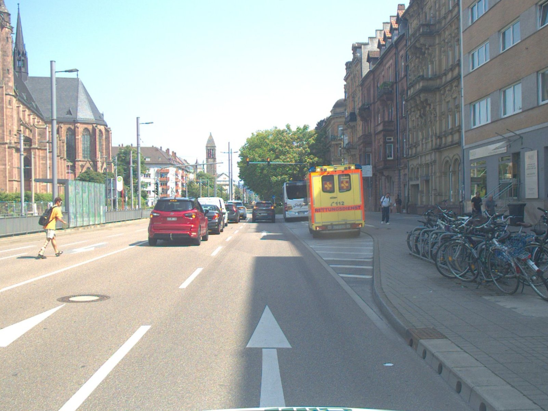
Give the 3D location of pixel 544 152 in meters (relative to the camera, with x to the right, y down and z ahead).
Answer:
(12.81, -2.39, 26.11)

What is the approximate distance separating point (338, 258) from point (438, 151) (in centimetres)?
2864

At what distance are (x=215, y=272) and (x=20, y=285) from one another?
388cm

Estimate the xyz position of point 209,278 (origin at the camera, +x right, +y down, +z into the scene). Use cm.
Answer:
(-128, 138, 1108)

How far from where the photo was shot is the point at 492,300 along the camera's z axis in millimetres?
7897

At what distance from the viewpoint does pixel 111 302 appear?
8.40 m

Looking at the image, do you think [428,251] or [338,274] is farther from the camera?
[428,251]

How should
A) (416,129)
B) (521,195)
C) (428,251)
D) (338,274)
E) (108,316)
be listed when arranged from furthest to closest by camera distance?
(416,129) > (521,195) > (428,251) > (338,274) > (108,316)

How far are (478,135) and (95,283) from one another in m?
28.7

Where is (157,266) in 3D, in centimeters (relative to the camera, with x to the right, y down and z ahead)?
(-275, 137, 1305)

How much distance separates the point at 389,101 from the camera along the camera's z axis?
54.2 meters

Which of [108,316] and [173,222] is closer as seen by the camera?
[108,316]

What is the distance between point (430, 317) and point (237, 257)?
9065 mm

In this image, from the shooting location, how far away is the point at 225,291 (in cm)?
940

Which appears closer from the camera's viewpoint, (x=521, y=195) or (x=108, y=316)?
(x=108, y=316)

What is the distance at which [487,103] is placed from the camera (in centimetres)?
3274

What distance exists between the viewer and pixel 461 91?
3651 cm

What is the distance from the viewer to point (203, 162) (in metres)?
60.2

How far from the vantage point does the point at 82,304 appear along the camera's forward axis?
8.22m

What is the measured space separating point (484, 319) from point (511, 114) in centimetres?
2585

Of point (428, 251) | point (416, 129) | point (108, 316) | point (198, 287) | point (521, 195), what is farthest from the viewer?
point (416, 129)

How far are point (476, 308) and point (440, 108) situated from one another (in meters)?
35.9

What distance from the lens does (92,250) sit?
17.9 m
